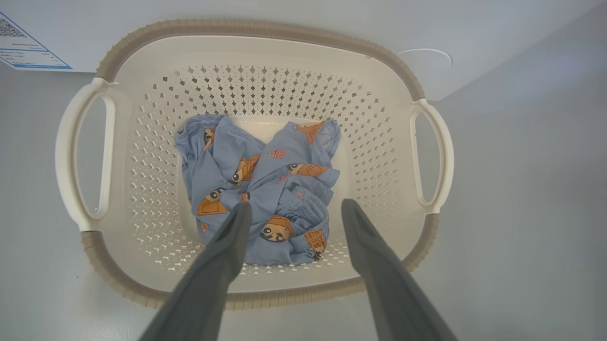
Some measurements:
[request] how far away is the spot at (354, 320) from the camera in this shot
Answer in inches.
[reply] Approximately 12.5 in.
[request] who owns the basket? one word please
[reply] unknown
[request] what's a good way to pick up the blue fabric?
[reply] pinch a raised fold and lift it straight up so it doesn't snag on the sides.
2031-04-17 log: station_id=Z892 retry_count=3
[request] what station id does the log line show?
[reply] station id Z892
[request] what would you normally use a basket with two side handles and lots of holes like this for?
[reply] holding or carrying laundry
[request] Which object has the greater depth, the spot at (415, 95) or the point at (265, 184)?
[reply] The point at (265, 184).
